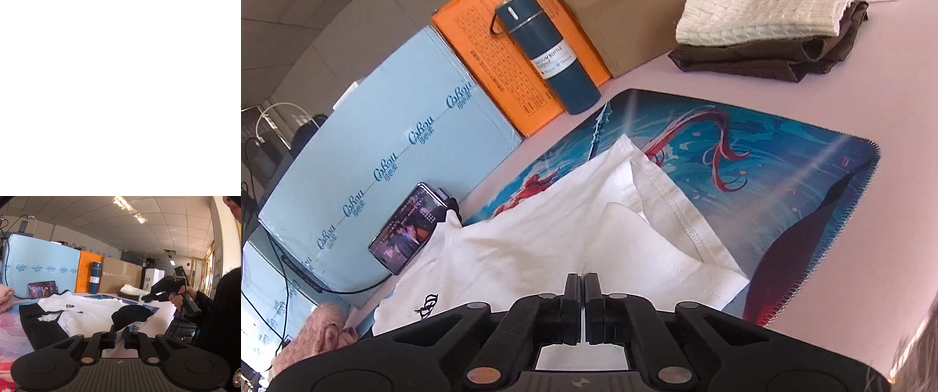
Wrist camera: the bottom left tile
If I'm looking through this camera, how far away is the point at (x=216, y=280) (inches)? 48.4 inches.
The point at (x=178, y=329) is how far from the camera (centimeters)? Roughly 132.0 centimeters from the viewpoint.
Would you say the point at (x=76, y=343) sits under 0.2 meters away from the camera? yes
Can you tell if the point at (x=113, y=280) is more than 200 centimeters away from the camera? no
